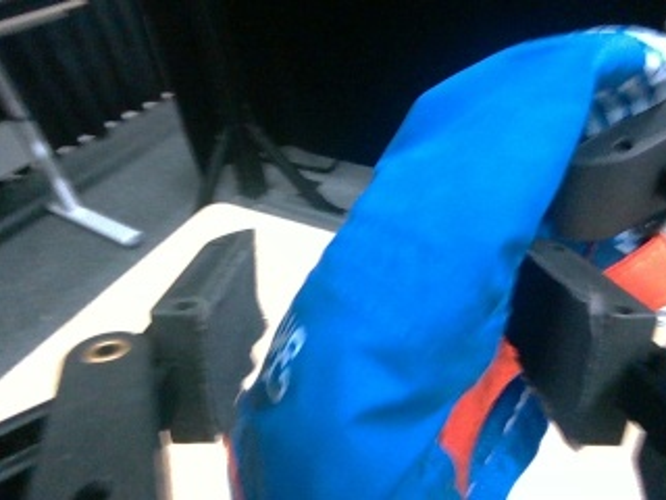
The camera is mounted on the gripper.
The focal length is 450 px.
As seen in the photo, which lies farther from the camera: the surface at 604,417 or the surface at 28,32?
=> The surface at 28,32
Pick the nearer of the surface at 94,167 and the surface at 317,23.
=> The surface at 317,23
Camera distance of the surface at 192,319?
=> About 0.08 metres
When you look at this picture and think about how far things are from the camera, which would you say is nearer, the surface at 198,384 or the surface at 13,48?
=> The surface at 198,384
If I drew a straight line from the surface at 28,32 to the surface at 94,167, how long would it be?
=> About 0.56 metres
